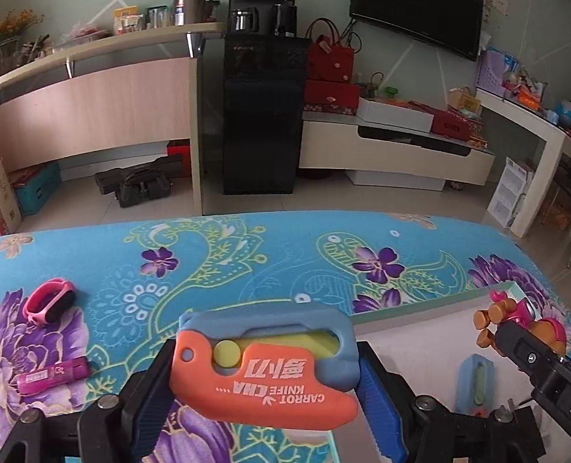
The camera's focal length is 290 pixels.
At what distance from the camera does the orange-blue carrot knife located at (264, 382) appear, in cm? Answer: Maybe 8.9 cm.
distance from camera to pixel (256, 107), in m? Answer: Looks like 1.096 m.
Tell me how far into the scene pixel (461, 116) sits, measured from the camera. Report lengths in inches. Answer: Its depth is about 61.2 in.
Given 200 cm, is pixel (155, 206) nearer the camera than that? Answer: Yes
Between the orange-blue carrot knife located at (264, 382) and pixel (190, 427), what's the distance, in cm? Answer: That's roughly 13.5 cm.
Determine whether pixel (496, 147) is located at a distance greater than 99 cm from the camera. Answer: Yes
